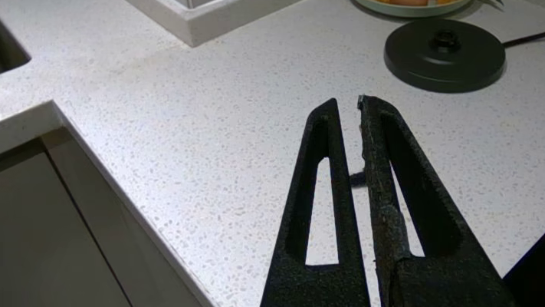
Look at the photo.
### In this picture, how far from the camera is the base disc at (x=444, y=54) in centimeters? Number only.
52.7

### does the counter at (x=208, y=101) sit closer to the lens than the spot at pixel (x=169, y=305) does
yes

### What's the distance from my viewpoint to the spot at pixel (x=387, y=4) in centimeters? Number only.
60.6

### distance the base disc at (x=444, y=54) and the spot at pixel (x=57, y=204)
Measure in centimeters. Number only.
51.3

### camera to the spot at pixel (x=100, y=127) distance pls
Measure in centimeters. Number only.
52.0

### What's the camera depth reading for the spot at pixel (x=34, y=55) in centimeters? Number only.
63.3

